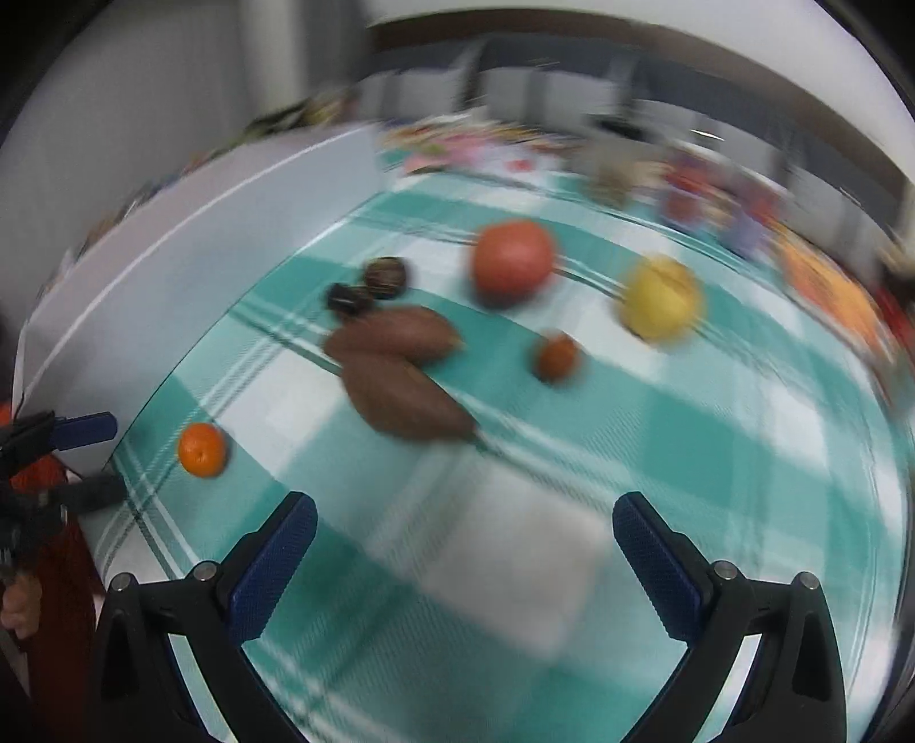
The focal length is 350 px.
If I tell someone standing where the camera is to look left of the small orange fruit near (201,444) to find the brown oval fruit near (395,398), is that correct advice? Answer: No
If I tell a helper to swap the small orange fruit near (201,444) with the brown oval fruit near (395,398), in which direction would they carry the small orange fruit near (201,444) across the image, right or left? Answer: Right
